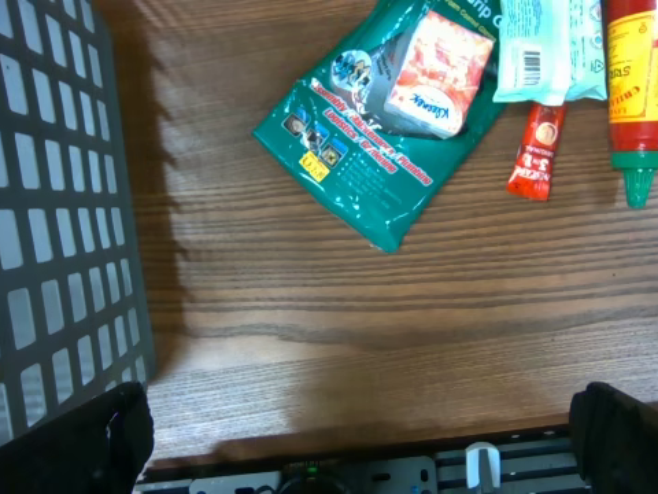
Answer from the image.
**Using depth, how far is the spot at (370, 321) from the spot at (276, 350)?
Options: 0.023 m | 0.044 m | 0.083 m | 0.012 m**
0.083 m

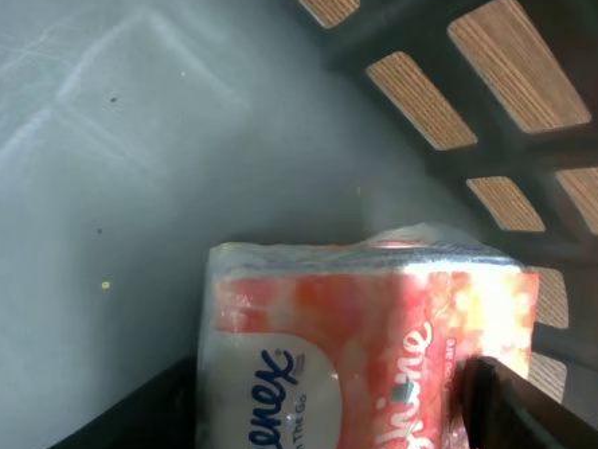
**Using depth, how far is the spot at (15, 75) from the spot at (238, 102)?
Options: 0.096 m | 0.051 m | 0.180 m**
0.051 m

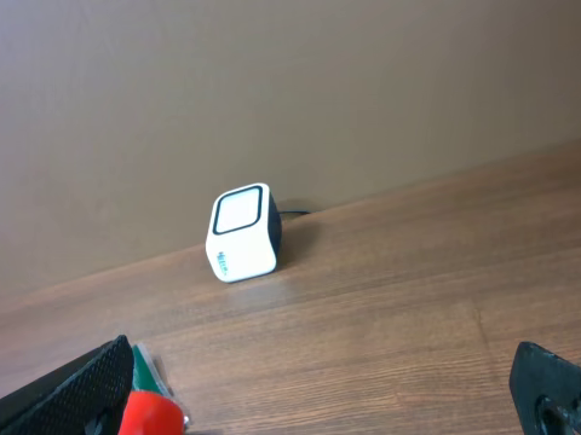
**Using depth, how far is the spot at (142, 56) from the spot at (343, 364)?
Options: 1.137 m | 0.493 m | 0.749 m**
0.493 m

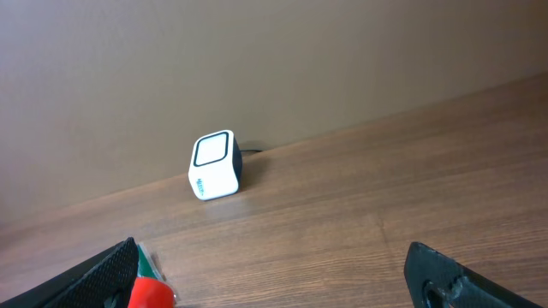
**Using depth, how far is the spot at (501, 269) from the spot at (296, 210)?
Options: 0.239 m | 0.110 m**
0.239 m

